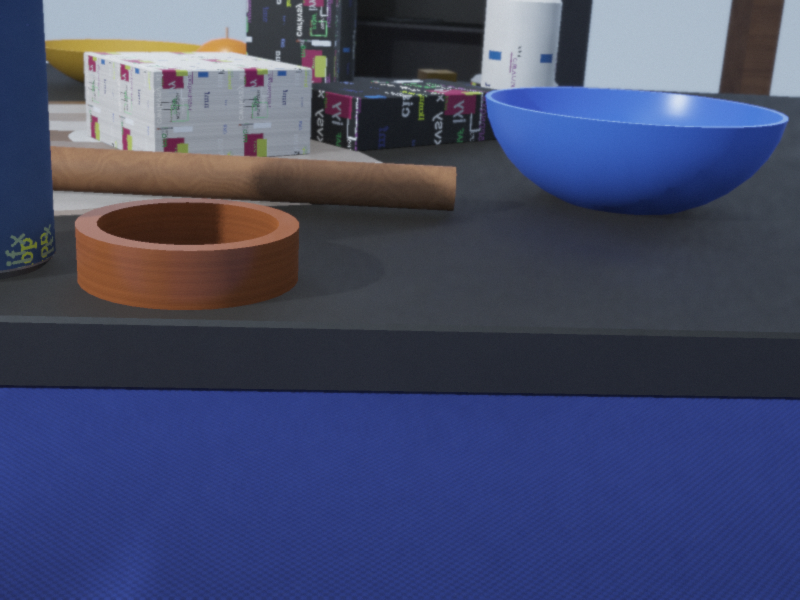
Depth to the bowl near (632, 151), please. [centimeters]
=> Around 55.5cm.
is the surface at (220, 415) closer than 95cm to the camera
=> No
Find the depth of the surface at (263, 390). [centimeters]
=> Somewhere near 40.4cm.
